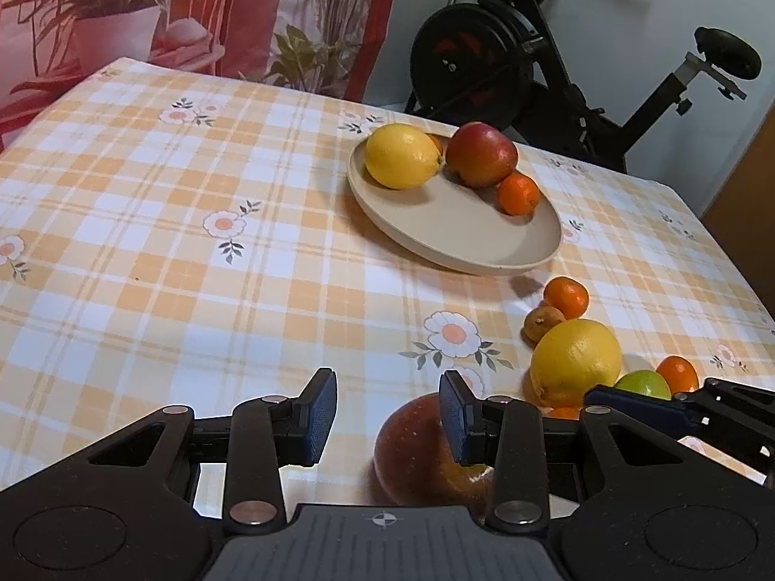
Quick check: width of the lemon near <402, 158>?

0.064 m

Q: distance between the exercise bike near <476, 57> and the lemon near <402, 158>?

1.168 m

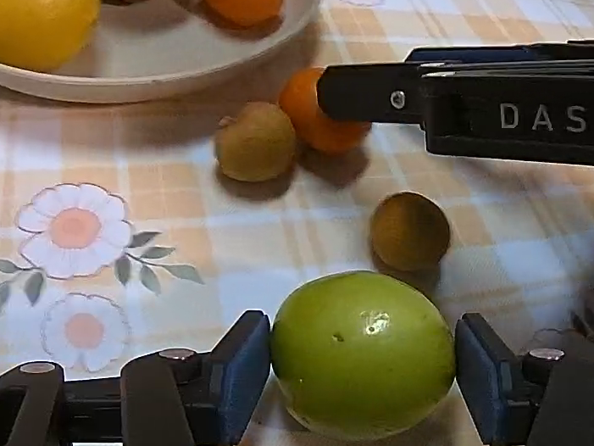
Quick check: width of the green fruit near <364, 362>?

0.041 m

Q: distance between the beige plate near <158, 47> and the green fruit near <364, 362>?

0.180 m

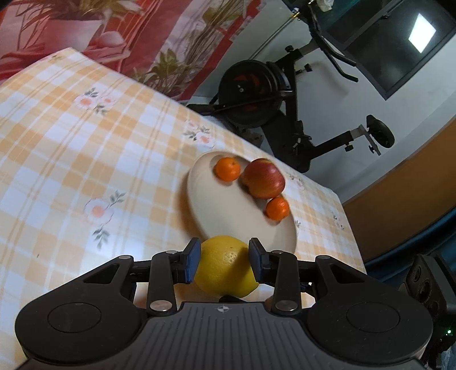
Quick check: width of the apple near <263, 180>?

0.058 m

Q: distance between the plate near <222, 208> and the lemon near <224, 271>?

0.152 m

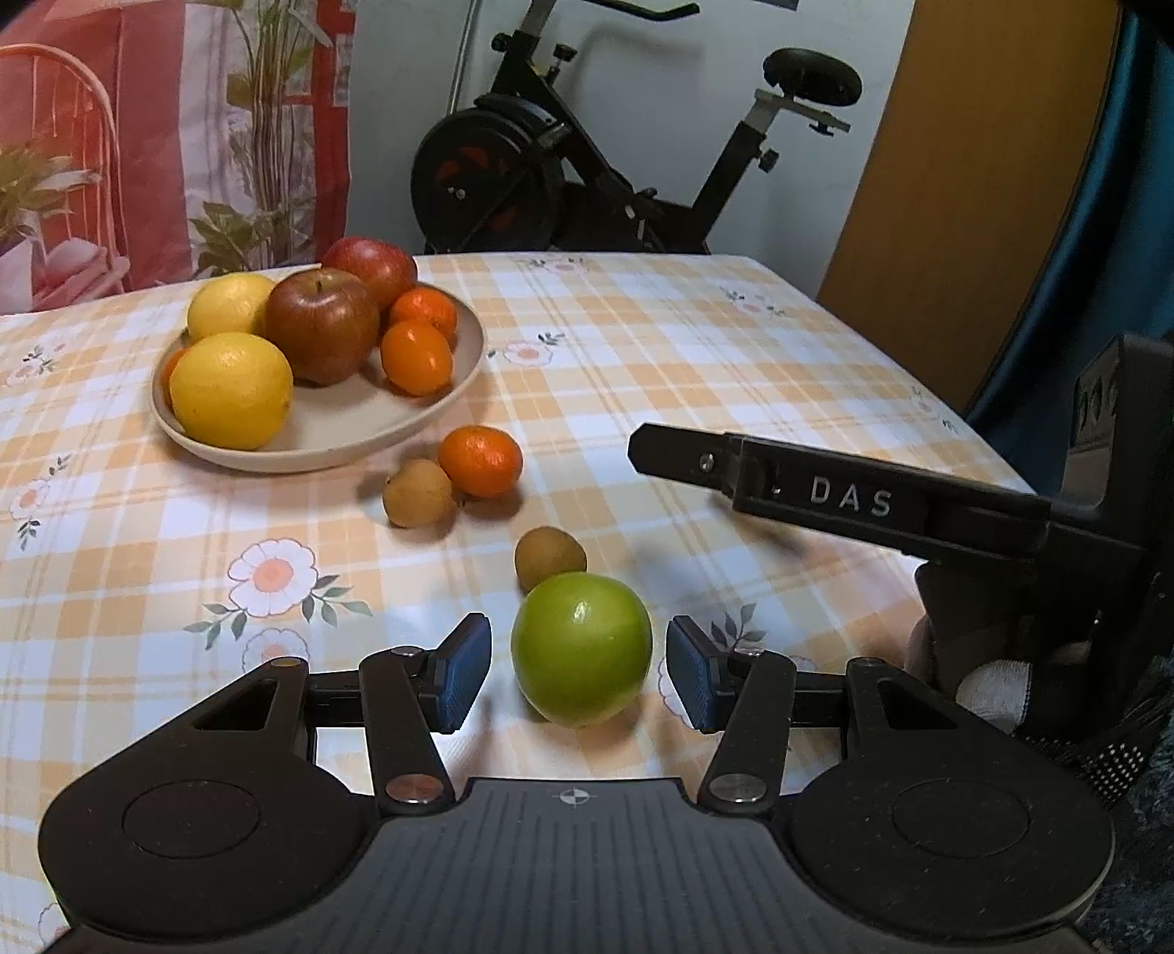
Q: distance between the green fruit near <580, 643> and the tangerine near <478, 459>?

0.109 m

